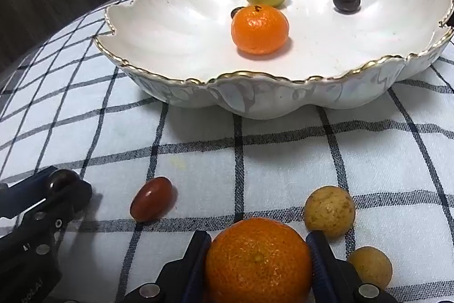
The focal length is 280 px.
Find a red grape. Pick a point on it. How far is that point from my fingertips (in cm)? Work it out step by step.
Where the fingertips would meet: pixel (259, 239), depth ≈ 12.9 cm
Red grape: pixel (152, 198), depth ≈ 15.2 cm
Forward = object depth - fingertip depth = 15.2 - 12.9 = 2.3 cm
Right of the fingertips ≈ -6.1 cm
Down from the fingertips ≈ -1.6 cm
Straight-line distance = sqrt(forward^2 + right^2 + down^2) = sqrt(2.3^2 + (-6.1)^2 + (-1.6)^2) = 6.7 cm
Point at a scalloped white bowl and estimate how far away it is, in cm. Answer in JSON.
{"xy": [345, 97], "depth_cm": 13.9}
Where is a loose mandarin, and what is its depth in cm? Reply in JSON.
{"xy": [257, 270], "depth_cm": 9.3}
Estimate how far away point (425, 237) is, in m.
0.130
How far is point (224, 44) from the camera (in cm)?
24.1
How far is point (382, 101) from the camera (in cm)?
18.7
